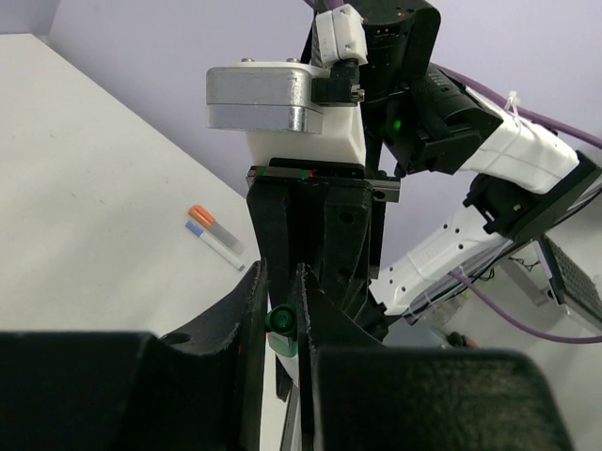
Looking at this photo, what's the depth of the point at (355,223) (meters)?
roughly 0.174 m
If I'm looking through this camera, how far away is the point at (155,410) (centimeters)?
roughly 4.2 cm
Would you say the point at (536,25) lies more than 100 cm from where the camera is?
no
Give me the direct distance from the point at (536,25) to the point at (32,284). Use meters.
roughly 0.836 m
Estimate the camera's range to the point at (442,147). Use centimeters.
roughly 25.6 cm
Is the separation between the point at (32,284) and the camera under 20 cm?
no
